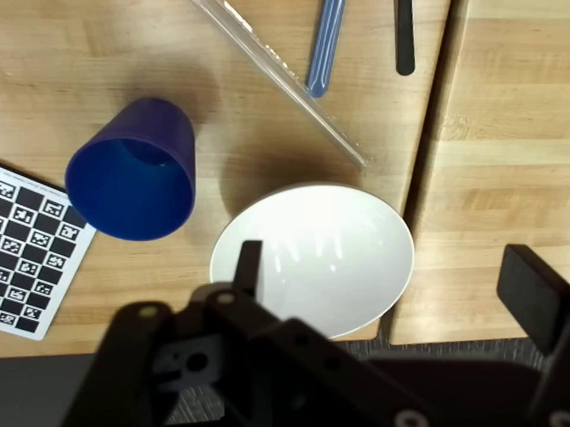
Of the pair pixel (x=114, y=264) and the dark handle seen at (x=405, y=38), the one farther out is pixel (x=114, y=264).
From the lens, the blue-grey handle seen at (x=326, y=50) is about 13.0 inches away.
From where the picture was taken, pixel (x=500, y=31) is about 13.4 inches away.
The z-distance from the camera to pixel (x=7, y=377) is 20.8 inches.
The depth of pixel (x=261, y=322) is 4.0 inches.
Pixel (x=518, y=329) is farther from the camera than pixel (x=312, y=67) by 8.5 inches.
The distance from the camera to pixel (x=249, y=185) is 16.0 inches.
